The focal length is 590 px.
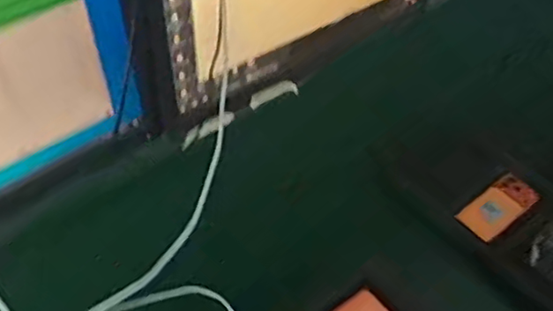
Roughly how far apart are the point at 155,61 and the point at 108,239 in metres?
0.240

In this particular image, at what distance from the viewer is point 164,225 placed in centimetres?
67.0

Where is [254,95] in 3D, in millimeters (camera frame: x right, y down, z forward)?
(-23, -64, 641)

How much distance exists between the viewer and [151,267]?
68.9cm

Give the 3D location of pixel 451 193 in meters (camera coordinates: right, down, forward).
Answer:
(0.309, 0.067, 1.037)

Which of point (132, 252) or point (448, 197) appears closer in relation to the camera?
point (132, 252)

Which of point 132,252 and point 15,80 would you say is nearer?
point 15,80

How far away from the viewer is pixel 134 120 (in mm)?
571

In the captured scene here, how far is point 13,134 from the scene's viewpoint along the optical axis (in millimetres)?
520

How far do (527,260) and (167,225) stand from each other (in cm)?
58.6

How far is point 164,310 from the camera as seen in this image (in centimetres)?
69.7

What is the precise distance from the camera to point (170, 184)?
649mm

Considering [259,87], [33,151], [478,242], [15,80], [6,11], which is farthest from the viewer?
[478,242]

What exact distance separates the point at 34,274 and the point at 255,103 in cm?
31.2

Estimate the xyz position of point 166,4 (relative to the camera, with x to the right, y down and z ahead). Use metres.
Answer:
(-0.090, -0.124, 0.500)

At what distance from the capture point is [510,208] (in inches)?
37.99

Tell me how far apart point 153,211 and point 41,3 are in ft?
0.947

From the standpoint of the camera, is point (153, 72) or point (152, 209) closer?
point (153, 72)

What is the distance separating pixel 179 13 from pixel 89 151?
0.547ft

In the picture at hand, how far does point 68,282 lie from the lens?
0.677 meters

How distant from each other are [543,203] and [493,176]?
94 mm

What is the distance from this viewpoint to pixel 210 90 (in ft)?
1.944

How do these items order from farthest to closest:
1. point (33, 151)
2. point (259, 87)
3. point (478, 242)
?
point (478, 242)
point (259, 87)
point (33, 151)
